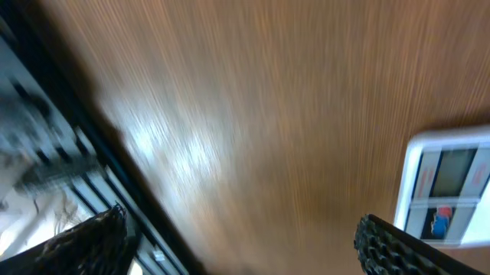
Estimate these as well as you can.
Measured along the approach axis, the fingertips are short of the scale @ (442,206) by 4.6 in.
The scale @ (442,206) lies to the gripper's right.
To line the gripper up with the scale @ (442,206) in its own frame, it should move 7.6 in right and 3.7 in down.
